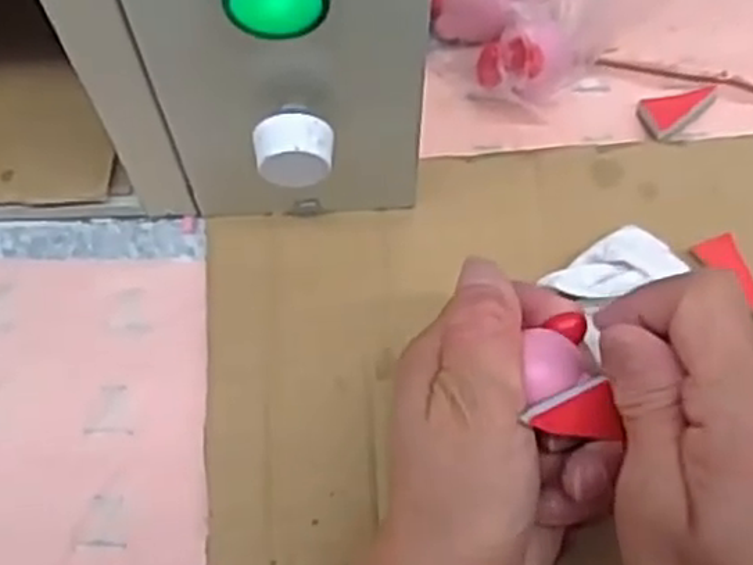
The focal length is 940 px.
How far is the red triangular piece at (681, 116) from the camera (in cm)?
38.8
